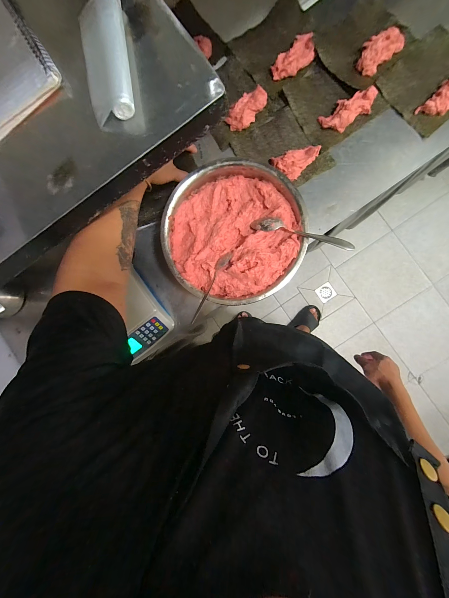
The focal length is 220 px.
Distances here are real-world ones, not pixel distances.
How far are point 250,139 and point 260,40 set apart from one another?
0.24 metres

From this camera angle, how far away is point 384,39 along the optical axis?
1.616ft

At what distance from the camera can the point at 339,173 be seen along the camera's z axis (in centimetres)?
52.8

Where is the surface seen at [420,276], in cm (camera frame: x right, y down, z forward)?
(112.6, -12.9, 124.3)

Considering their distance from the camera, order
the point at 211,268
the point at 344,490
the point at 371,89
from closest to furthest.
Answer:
the point at 344,490, the point at 211,268, the point at 371,89

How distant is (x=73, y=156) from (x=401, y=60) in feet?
2.51

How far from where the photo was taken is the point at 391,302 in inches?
50.68

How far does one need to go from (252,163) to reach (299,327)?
3.228 feet

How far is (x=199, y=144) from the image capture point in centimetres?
52.7

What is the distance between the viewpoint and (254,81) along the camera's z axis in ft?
1.81

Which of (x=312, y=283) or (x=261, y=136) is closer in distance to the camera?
(x=261, y=136)

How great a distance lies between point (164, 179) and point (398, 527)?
551mm

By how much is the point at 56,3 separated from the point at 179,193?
0.27 metres

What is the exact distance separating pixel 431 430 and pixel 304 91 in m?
1.85

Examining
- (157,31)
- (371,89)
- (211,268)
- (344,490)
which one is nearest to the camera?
(344,490)

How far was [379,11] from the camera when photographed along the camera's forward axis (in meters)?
0.53

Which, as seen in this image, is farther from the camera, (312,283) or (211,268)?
(312,283)

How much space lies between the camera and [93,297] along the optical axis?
0.27 m

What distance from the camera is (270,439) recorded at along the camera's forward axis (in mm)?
192

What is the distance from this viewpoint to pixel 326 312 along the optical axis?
4.308ft

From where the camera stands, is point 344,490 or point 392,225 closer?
point 344,490

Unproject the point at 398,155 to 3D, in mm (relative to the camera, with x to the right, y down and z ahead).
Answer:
(415, -344, 517)

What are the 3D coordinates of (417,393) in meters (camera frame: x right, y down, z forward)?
(1.135, 0.556, 1.272)
